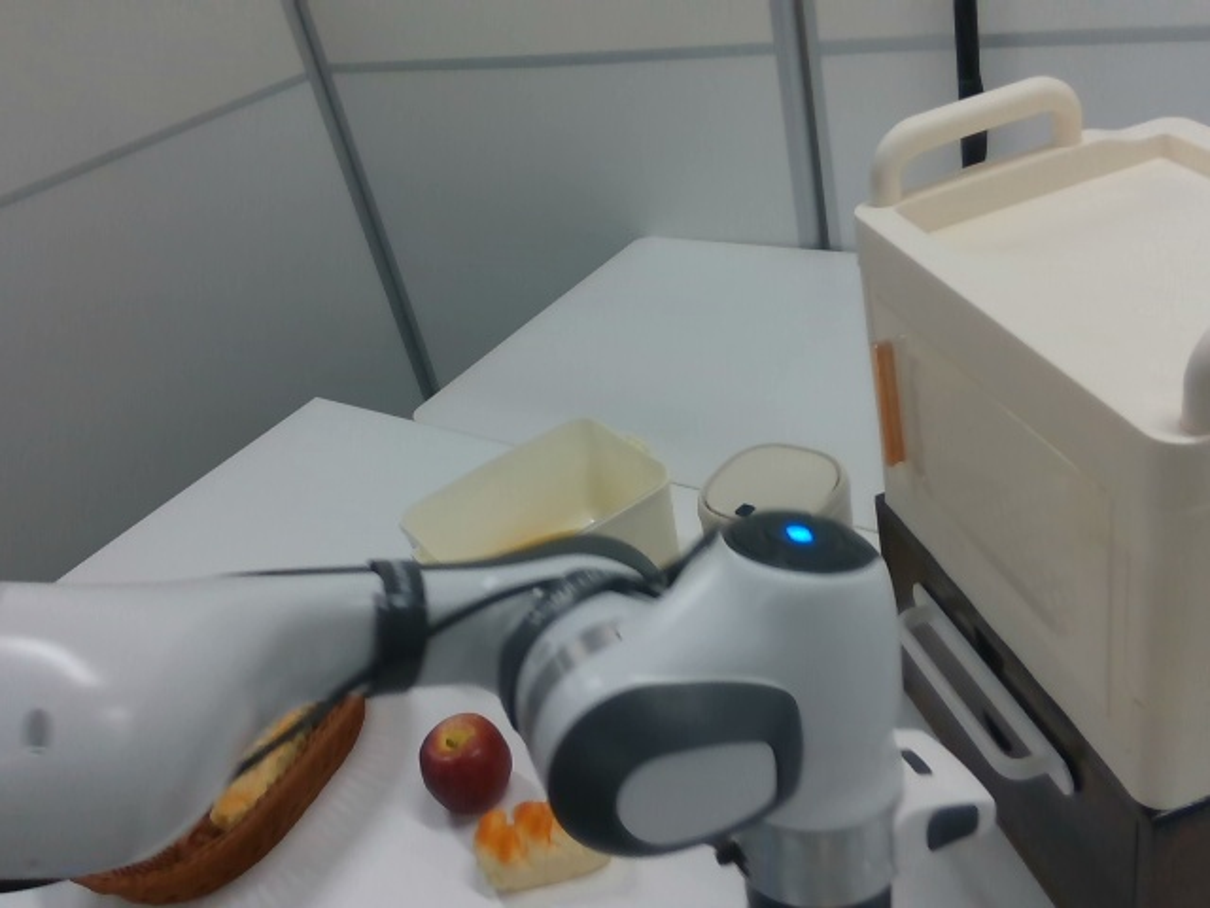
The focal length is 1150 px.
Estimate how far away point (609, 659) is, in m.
0.491
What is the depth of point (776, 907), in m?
0.561
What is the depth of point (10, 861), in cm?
39.7
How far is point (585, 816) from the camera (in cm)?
48.0
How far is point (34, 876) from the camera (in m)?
0.409
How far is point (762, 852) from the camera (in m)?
0.542
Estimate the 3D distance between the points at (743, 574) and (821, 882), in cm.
16.0
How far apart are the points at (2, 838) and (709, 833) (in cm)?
26.8
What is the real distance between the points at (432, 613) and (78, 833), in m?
0.191
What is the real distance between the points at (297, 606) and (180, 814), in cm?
10.9
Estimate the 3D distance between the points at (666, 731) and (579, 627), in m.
0.073
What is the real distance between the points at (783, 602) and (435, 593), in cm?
17.3
